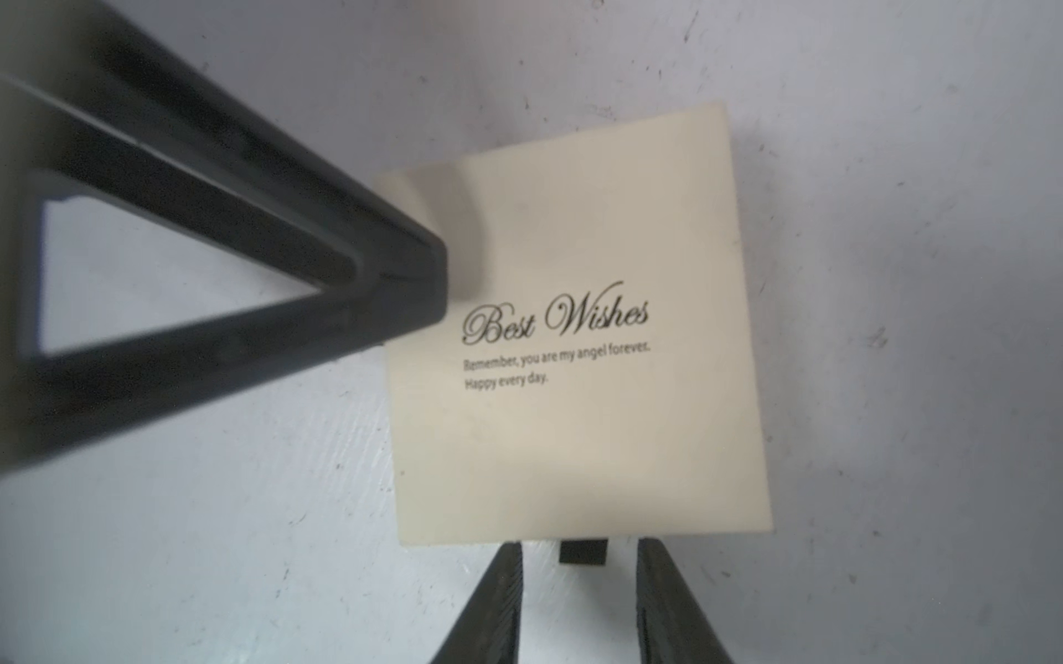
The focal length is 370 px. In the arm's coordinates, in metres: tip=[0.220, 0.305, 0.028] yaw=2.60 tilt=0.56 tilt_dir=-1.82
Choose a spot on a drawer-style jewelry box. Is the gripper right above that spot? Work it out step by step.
Drawer-style jewelry box: at (574, 355)
Spot straight below the gripper: (565, 526)
Gap right in the image ≈ 0.005 m
Gap up in the image ≈ 0.045 m
Image right, in the arm's axes = (cos(yaw), sin(yaw)) = (cos(2.60), sin(2.60)) = (-0.857, 0.516)
Image up, in the arm's axes = (-sin(yaw), cos(yaw)) = (-0.516, -0.857)
Move = gap right * image right + gap up * image up = 0.005 * (-0.857, 0.516) + 0.045 * (-0.516, -0.857) = (-0.028, -0.036) m
Target = tip + move = (0.220, 0.305) + (-0.028, -0.036) = (0.192, 0.269) m
Length of the move = sqrt((-0.028)^2 + (-0.036)^2) = 0.046 m
Lined up (within 0.02 m)? 0.046 >= 0.02, so no
